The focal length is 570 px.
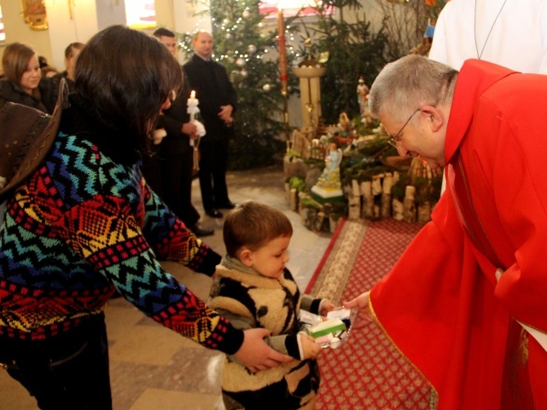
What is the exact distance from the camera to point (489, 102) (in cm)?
145

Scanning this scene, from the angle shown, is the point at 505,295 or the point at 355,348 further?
the point at 355,348

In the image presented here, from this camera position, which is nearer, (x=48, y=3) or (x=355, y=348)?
(x=355, y=348)

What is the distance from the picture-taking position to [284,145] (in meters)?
9.06

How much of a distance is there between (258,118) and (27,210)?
7.27m

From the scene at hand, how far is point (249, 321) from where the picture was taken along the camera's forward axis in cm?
184

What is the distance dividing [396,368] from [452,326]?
105cm

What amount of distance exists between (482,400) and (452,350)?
0.64ft

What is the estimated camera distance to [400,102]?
60.7 inches

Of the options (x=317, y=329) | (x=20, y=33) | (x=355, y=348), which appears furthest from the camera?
(x=20, y=33)

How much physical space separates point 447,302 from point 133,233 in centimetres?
120

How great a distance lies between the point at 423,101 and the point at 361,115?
6144 mm

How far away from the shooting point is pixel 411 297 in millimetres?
2078

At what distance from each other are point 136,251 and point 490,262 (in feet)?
3.59

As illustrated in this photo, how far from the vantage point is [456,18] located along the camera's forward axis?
2.96 metres

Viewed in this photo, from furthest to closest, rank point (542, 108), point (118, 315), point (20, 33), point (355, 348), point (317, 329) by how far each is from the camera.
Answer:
1. point (20, 33)
2. point (118, 315)
3. point (355, 348)
4. point (317, 329)
5. point (542, 108)

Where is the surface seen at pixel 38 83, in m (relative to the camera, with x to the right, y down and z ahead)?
(-1.83, -0.94, 4.46)

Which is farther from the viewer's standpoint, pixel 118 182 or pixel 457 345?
pixel 457 345

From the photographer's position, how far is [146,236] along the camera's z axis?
191 cm

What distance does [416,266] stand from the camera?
6.75ft

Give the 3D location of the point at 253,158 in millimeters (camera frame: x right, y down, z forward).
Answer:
(-316, -724, 8787)

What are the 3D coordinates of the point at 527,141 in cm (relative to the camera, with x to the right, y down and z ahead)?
(61, -15, 135)

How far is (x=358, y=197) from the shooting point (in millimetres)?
5468
